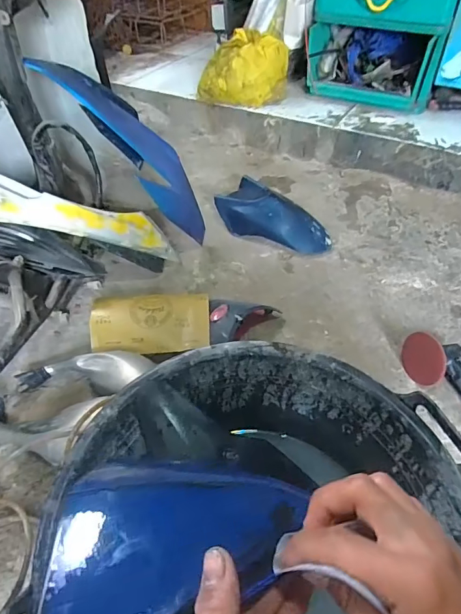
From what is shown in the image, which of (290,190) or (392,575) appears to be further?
(290,190)

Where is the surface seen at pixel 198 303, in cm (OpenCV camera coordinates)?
(-6.3, -0.7, 85.2)

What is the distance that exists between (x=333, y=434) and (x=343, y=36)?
1.290m

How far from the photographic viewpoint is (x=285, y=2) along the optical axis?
1.296 metres

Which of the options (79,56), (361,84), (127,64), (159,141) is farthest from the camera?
(127,64)

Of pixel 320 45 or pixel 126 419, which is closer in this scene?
pixel 126 419

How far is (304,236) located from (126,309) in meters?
0.477

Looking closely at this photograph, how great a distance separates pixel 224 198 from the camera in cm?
108.9

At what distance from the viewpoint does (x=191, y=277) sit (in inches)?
38.86

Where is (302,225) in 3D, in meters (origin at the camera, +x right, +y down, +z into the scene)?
(0.178, -0.202, 1.048)

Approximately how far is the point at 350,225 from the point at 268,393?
0.658 meters

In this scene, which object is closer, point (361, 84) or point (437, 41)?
point (437, 41)

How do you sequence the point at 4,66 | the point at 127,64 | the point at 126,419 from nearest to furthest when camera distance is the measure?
the point at 126,419 → the point at 4,66 → the point at 127,64

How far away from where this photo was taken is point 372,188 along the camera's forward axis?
1209mm

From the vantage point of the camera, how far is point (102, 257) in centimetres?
102.3

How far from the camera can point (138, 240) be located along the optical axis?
2.994 ft

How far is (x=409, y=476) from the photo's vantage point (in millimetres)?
518

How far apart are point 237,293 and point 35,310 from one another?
0.422 meters

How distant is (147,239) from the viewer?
93.0 cm

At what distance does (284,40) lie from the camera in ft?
4.459

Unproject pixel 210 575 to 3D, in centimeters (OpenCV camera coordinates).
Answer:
(-1.1, 14.4, 22.8)

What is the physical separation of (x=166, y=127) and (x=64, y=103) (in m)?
0.449

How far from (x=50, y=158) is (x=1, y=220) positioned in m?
0.208
